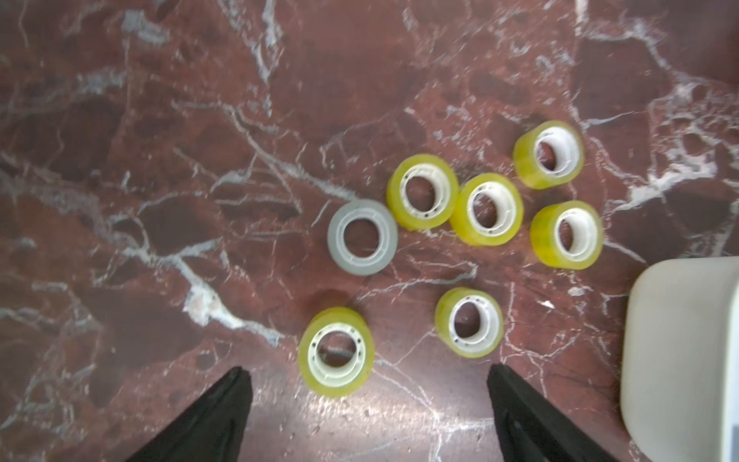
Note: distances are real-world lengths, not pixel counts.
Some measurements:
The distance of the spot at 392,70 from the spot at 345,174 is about 8.5 centimetres.
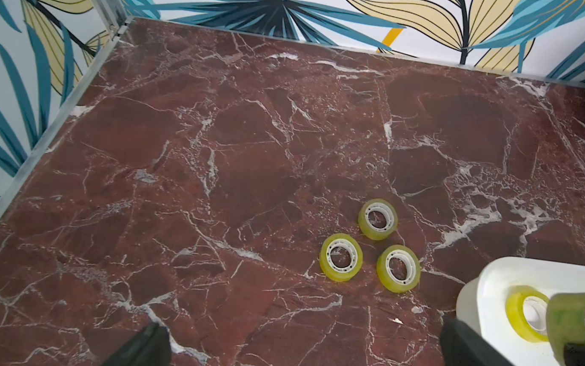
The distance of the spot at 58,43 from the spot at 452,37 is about 65.9 centimetres.
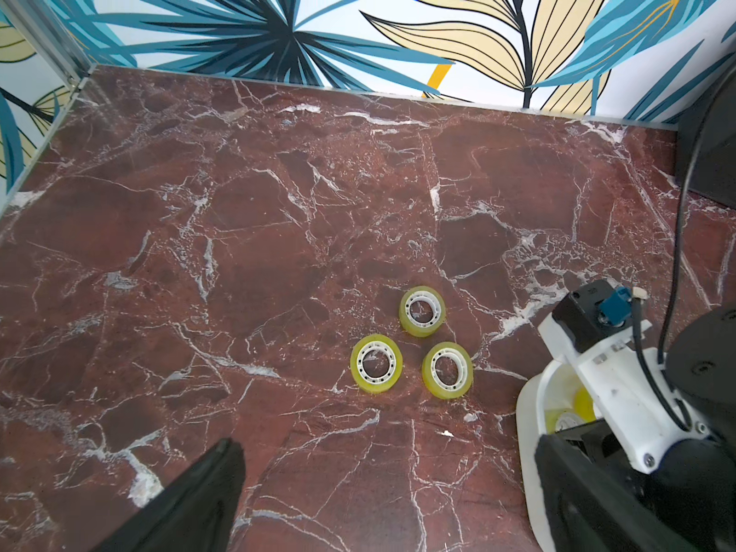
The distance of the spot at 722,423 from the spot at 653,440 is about 8.0 centimetres.
